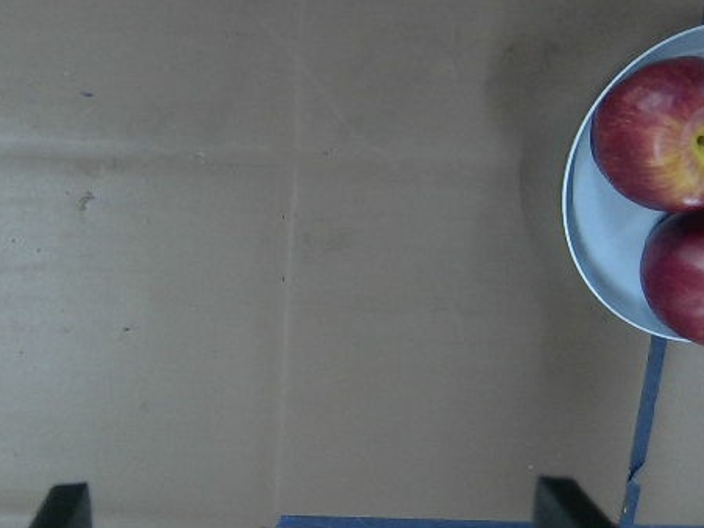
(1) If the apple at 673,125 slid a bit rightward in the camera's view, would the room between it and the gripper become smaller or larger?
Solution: larger
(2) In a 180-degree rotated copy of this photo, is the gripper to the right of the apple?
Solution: yes
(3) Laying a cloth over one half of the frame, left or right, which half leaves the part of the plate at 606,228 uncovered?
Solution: left
